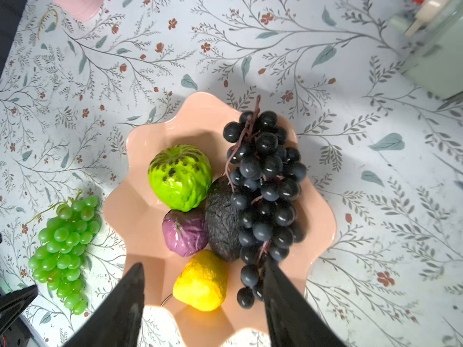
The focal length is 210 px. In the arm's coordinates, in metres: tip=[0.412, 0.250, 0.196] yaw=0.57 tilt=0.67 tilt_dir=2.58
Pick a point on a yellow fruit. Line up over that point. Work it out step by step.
Yellow fruit: at (200, 285)
Going straight down, the gripper lands at: (247, 227)
Offset right in the picture ≈ -0.046 m
Offset up in the picture ≈ -0.055 m
Picture right, in the arm's axes = (cos(yaw), sin(yaw)) = (cos(0.57), sin(0.57)) = (0.842, 0.540)
Picture up, in the arm's axes = (-sin(yaw), cos(yaw)) = (-0.540, 0.842)
Move = offset right × picture right + offset up × picture up = -0.046 × (0.842, 0.540) + (-0.055) × (-0.540, 0.842) = (-0.009, -0.071) m
New position = tip + move = (0.412, 0.250) + (-0.009, -0.071) = (0.403, 0.179) m
Distance to move = √((-0.009)² + (-0.071)²) = 0.072 m
Lined up before the move (within 0.02 m)? 0.072 ≥ 0.02, so no
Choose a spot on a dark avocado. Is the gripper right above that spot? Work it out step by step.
Dark avocado: at (221, 213)
Going straight down, the gripper lands at: (247, 227)
Offset right in the picture ≈ -0.027 m
Offset up in the picture ≈ 0.011 m
Picture right, in the arm's axes = (cos(yaw), sin(yaw)) = (cos(0.57), sin(0.57)) = (0.842, 0.540)
Picture up, in the arm's axes = (-sin(yaw), cos(yaw)) = (-0.540, 0.842)
Move = offset right × picture right + offset up × picture up = -0.027 × (0.842, 0.540) + 0.011 × (-0.540, 0.842) = (-0.029, -0.005) m
New position = tip + move = (0.412, 0.250) + (-0.029, -0.005) = (0.383, 0.245) m
Distance to move = √((-0.029)² + (-0.005)²) = 0.029 m
Lined up (within 0.02 m)? 0.029 ≥ 0.02, so no
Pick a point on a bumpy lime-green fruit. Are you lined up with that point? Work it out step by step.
Bumpy lime-green fruit: at (179, 172)
Going straight down, the gripper lands at: (247, 227)
Offset right in the picture ≈ -0.066 m
Offset up in the picture ≈ 0.052 m
Picture right, in the arm's axes = (cos(yaw), sin(yaw)) = (cos(0.57), sin(0.57)) = (0.842, 0.540)
Picture up, in the arm's axes = (-sin(yaw), cos(yaw)) = (-0.540, 0.842)
Move = offset right × picture right + offset up × picture up = -0.066 × (0.842, 0.540) + 0.052 × (-0.540, 0.842) = (-0.084, 0.008) m
New position = tip + move = (0.412, 0.250) + (-0.084, 0.008) = (0.328, 0.258) m
Distance to move = √((-0.084)² + 0.008²) = 0.084 m
Lined up (within 0.02 m)? 0.084 ≥ 0.02, so no
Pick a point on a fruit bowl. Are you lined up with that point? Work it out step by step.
Fruit bowl: at (134, 208)
Going straight down, the gripper lands at: (247, 227)
Offset right in the picture ≈ -0.148 m
Offset up in the picture ≈ 0.010 m
Picture right, in the arm's axes = (cos(yaw), sin(yaw)) = (cos(0.57), sin(0.57)) = (0.842, 0.540)
Picture up, in the arm's axes = (-sin(yaw), cos(yaw)) = (-0.540, 0.842)
Move = offset right × picture right + offset up × picture up = -0.148 × (0.842, 0.540) + 0.010 × (-0.540, 0.842) = (-0.130, -0.072) m
New position = tip + move = (0.412, 0.250) + (-0.130, -0.072) = (0.282, 0.178) m
Distance to move = √((-0.130)² + (-0.072)²) = 0.149 m
Lined up (within 0.02 m)? 0.149 ≥ 0.02, so no
